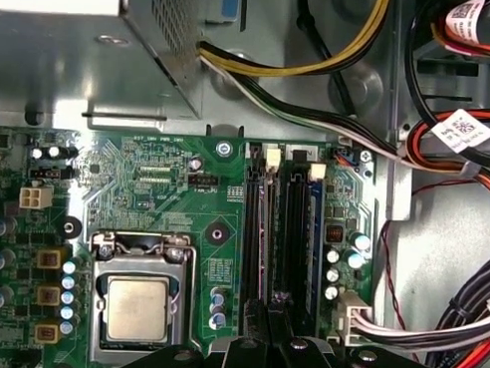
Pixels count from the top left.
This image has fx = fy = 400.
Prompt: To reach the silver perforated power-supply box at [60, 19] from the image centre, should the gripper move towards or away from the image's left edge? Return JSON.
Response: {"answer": "towards"}

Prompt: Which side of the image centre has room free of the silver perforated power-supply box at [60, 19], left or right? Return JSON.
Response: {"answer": "right"}

